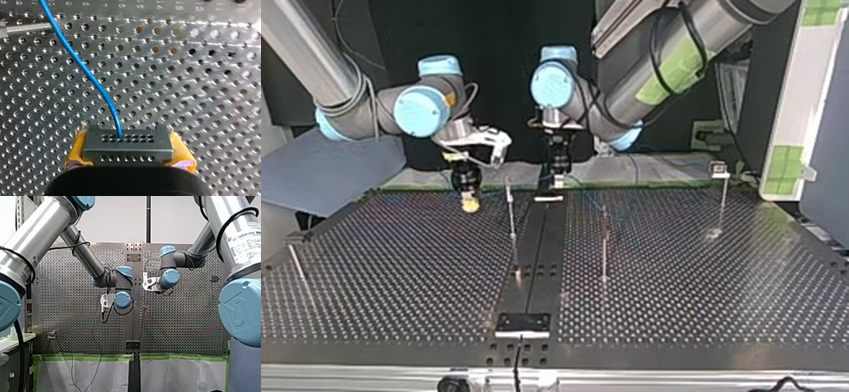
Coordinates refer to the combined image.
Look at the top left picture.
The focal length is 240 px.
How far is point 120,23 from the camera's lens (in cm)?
27.1

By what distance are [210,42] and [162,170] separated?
8.13 inches

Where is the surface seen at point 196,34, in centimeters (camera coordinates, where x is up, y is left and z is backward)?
(6.7, -6.9, -26.2)

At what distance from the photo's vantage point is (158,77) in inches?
11.21

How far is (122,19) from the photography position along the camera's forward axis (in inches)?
10.61

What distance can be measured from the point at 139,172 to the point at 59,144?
0.908ft

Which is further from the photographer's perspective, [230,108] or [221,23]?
[230,108]

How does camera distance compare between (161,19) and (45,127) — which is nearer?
(161,19)

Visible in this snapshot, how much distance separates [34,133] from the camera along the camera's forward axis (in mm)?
339

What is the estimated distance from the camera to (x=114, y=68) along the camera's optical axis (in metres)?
0.289

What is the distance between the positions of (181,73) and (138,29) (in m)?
0.068

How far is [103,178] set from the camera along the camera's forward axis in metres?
0.085

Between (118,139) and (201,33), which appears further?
(201,33)

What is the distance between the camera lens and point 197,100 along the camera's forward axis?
0.939ft

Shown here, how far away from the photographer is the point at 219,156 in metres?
0.305

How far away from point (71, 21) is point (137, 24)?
0.075 meters

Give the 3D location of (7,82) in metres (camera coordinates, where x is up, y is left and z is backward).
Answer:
(0.021, 0.160, -0.319)
